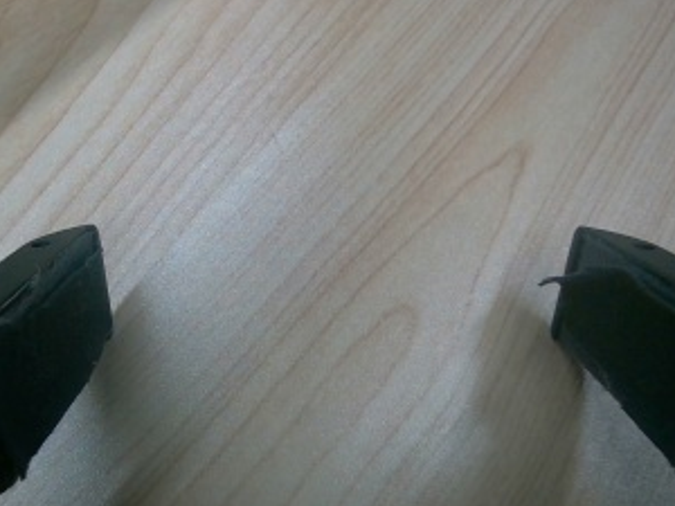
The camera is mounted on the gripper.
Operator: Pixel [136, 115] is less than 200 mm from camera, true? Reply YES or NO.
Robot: YES
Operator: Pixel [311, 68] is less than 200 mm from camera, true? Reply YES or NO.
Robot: YES
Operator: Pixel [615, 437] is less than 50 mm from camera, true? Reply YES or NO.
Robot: NO
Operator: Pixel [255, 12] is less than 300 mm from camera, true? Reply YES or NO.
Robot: YES
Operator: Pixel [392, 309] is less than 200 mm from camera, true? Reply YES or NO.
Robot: YES
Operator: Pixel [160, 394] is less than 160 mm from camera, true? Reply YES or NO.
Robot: YES
